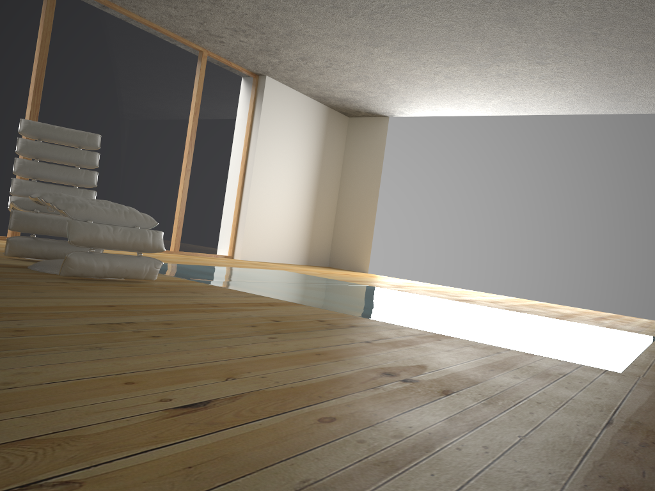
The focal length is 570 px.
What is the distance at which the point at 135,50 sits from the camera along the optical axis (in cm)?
595

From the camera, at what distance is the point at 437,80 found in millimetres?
6699

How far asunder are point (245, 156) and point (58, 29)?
278 centimetres

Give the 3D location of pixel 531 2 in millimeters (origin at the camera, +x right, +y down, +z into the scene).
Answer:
(1596, -1768, 4427)

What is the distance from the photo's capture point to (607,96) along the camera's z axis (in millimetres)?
6408

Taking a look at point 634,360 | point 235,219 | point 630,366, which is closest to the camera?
point 630,366

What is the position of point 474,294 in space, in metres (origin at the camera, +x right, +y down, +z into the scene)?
(1.79, 0.80, 6.90)

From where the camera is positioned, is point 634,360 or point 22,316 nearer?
point 22,316

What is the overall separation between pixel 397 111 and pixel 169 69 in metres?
3.47

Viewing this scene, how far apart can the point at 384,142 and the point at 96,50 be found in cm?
453

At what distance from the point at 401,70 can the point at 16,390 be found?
6.00 meters

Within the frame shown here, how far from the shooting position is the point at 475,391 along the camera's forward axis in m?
1.61

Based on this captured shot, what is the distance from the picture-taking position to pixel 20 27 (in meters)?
4.96

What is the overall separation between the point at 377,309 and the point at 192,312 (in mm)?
1458

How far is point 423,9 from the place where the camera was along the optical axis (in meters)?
4.84

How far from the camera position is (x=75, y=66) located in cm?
542

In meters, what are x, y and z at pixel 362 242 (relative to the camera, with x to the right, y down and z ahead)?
(0.54, 0.22, 8.83)

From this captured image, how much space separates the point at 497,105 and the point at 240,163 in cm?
343

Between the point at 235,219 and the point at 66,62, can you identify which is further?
the point at 235,219

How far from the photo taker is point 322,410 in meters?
1.22

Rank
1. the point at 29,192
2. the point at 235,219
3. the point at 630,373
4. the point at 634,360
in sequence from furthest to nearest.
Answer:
the point at 235,219 → the point at 29,192 → the point at 634,360 → the point at 630,373

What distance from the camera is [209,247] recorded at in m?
7.11
